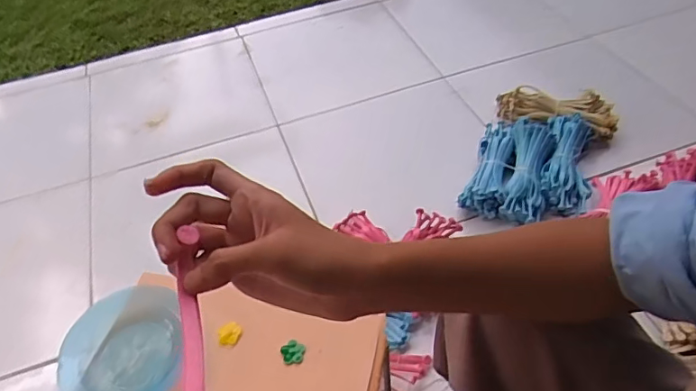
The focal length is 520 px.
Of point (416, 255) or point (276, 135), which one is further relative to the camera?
point (276, 135)

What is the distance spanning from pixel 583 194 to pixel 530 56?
0.415 m

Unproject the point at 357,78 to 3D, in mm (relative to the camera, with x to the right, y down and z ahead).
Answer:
(26, -316, 1401)

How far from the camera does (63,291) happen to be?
0.831 metres

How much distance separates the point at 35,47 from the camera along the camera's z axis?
69.70 inches

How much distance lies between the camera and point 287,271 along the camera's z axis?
0.272 m

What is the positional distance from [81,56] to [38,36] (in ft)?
0.617

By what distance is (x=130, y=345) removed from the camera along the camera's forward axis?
520 mm

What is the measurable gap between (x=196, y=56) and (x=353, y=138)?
17.55 inches

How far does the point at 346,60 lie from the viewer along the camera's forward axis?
1364 millimetres

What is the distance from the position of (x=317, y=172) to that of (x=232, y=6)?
103.1cm

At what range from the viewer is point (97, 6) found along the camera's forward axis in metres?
1.948

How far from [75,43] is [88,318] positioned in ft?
5.249

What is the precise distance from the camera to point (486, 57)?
63.65 inches

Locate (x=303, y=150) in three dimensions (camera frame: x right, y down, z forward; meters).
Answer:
(-0.099, -0.101, 1.145)

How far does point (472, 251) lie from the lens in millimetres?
317

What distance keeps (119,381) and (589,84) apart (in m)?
1.089

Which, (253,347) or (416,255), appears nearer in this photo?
(416,255)

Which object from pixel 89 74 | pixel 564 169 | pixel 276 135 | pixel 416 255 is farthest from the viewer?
pixel 89 74

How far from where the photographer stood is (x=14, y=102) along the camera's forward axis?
1245 millimetres

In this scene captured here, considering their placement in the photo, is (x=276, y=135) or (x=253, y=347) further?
(x=276, y=135)

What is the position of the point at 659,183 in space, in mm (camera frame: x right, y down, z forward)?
(498, -19, 827)

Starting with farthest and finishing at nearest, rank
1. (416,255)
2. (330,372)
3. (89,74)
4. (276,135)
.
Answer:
(89,74) > (276,135) > (330,372) > (416,255)
